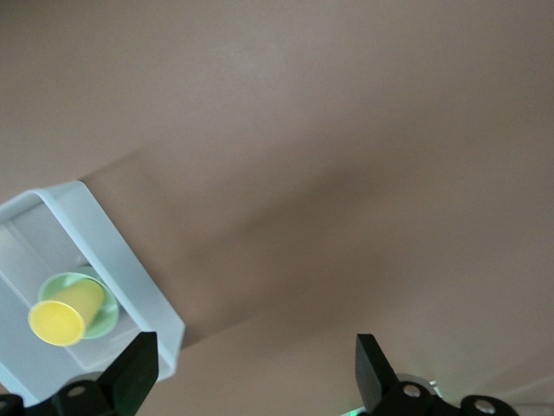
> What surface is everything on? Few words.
Plain brownish-beige flat surface
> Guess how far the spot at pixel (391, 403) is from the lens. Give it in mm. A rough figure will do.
98mm
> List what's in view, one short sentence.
A pale blue bin with a yellow cup and a mint-green bowl or cup inside, plus two black gripper fingers.
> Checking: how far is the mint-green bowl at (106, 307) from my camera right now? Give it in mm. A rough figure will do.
550mm
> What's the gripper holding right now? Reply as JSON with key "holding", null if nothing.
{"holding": null}
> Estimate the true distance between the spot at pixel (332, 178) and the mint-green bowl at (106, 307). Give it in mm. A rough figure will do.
423mm
